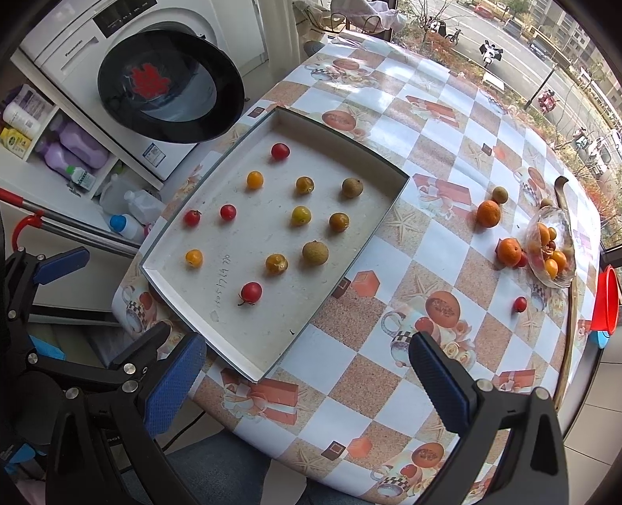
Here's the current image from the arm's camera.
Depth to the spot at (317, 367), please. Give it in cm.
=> 25.1 centimetres
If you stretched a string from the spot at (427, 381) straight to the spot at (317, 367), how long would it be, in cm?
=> 18.4 centimetres
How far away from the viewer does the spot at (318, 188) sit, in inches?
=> 11.7 inches
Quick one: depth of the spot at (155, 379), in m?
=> 0.067 metres
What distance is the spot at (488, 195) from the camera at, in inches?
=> 11.4 inches
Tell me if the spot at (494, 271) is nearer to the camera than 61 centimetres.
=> Yes
